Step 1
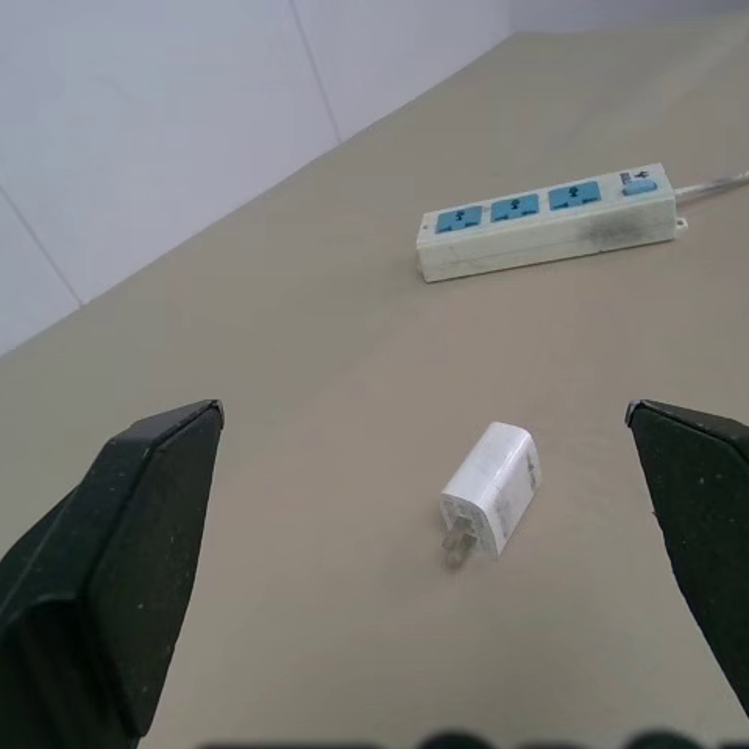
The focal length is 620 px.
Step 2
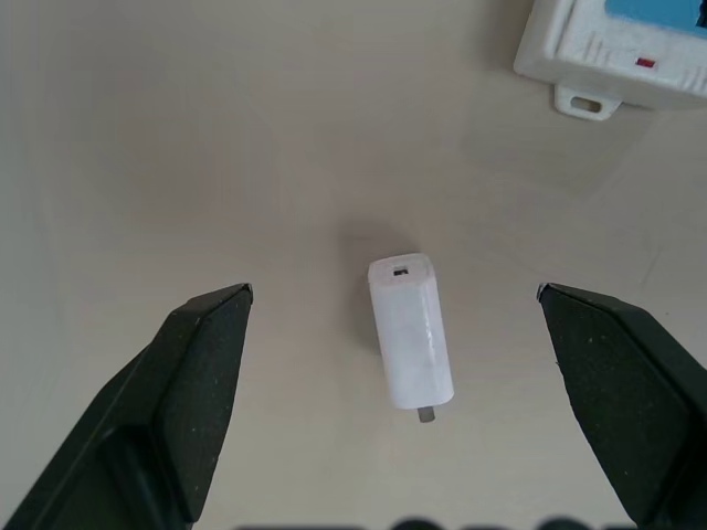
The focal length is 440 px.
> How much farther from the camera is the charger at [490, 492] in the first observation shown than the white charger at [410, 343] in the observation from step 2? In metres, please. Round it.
0.10m.
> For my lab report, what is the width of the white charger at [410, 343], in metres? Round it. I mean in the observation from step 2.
0.02m.
